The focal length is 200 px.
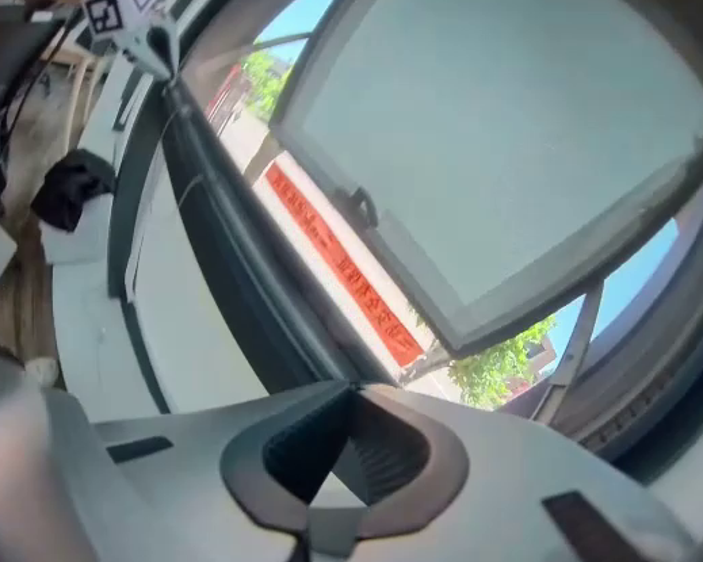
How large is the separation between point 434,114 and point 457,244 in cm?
25.3

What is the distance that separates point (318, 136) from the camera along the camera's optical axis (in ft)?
1.544

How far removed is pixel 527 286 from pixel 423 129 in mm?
349

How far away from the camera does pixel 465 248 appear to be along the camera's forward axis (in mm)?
357

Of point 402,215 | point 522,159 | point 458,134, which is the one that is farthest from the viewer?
point 402,215

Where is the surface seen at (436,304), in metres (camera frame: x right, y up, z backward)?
(0.184, -0.050, -0.423)

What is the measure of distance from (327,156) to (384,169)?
0.566ft

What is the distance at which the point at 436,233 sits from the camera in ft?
1.253

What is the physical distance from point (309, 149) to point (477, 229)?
0.470 metres

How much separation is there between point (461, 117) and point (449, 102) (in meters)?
0.038

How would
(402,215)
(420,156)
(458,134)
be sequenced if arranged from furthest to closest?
(402,215) > (420,156) > (458,134)

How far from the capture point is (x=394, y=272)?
42.8cm

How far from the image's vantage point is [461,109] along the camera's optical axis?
0.273m

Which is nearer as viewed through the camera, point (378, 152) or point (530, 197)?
point (530, 197)

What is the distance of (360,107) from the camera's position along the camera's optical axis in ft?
1.243

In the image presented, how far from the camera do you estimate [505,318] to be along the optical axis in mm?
326

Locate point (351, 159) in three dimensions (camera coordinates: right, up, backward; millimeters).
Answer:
(0, 287, -440)

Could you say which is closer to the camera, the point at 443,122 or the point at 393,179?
the point at 443,122

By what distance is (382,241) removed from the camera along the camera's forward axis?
0.453 metres

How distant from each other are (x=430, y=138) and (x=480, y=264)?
10.09 inches

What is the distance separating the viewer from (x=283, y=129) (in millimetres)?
527

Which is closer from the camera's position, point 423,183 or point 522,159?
point 522,159

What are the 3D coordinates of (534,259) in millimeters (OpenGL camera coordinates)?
(314, 36, -283)
